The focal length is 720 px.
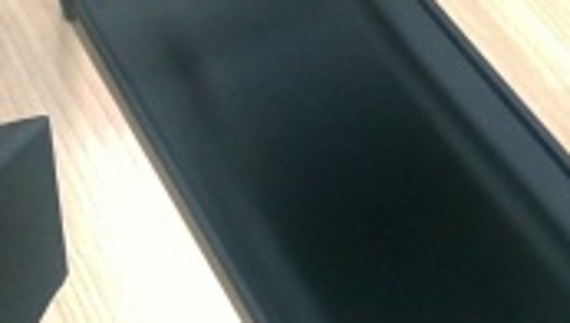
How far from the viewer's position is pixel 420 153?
402 millimetres

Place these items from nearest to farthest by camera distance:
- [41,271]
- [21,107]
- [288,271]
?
[41,271], [288,271], [21,107]

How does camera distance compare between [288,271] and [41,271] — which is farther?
[288,271]

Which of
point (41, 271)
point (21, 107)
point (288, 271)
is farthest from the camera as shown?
point (21, 107)

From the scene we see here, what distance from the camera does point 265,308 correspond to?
14.14 inches

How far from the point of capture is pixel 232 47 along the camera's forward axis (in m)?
0.423

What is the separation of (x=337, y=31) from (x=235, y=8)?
6.4 cm

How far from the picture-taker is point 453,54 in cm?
43.4

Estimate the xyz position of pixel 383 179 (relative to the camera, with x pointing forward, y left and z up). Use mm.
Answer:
(393, -55, -9)

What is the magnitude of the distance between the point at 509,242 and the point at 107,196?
8.54 inches

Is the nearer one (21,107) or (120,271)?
(120,271)

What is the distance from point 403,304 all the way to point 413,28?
0.569 feet

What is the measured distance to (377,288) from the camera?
367mm

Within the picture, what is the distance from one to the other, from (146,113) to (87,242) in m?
0.074

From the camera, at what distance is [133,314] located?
1.205 ft

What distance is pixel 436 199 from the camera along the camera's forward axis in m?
0.391

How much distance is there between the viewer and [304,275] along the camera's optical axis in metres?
0.368

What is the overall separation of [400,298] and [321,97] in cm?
12.2

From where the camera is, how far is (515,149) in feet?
1.341

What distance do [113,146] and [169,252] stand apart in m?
0.070

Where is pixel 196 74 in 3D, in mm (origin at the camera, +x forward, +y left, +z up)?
(414, 51, 51)

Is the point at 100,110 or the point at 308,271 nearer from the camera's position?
the point at 308,271

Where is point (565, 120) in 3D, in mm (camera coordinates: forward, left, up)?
(436, -175, 26)
